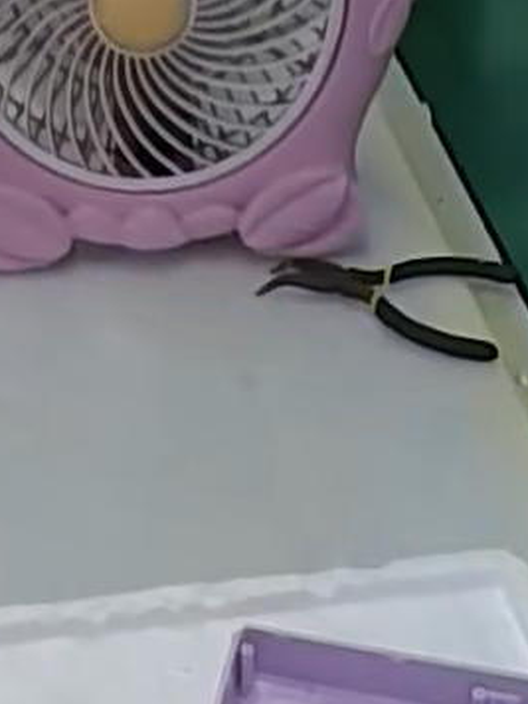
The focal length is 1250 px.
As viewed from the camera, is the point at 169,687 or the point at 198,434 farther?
the point at 198,434

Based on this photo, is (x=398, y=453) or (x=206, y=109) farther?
(x=206, y=109)

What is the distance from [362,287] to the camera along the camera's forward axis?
60.9 centimetres

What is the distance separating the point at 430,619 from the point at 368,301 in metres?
0.205

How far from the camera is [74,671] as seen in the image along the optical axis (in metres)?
0.410

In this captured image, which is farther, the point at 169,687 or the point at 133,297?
the point at 133,297

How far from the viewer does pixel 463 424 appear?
543mm

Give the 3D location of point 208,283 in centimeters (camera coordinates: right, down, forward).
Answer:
(-2.8, -3.4, 62.3)

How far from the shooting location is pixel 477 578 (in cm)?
44.5

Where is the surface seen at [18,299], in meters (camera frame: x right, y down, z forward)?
(-0.123, -0.026, 0.620)

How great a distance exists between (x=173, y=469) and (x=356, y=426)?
0.271ft

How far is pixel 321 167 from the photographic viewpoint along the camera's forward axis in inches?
24.40

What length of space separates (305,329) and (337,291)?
0.029 m

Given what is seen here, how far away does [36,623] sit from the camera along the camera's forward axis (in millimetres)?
421

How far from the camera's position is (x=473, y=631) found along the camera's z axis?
1.423ft

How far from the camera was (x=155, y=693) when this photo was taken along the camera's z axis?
40.4 centimetres

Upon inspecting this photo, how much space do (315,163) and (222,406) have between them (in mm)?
138

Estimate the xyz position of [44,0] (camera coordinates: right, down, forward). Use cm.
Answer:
(-11.2, -17.9, 63.4)

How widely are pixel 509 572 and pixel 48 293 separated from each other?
284 millimetres

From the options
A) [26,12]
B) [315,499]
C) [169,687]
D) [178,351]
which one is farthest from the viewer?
[26,12]

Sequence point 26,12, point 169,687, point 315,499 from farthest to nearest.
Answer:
point 26,12
point 315,499
point 169,687

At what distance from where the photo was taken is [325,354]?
1.902ft

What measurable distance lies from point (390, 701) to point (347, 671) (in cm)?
1.6
